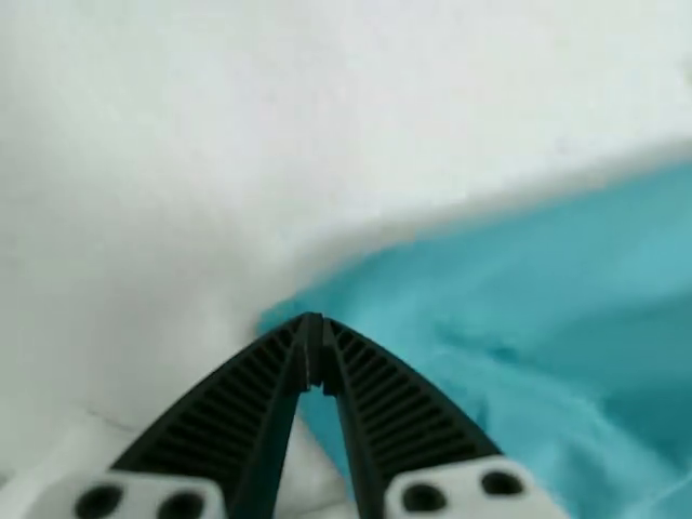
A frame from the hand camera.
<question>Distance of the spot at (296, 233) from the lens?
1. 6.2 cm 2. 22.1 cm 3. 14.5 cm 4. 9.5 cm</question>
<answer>3</answer>
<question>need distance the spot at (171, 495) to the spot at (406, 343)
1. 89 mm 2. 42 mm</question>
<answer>1</answer>
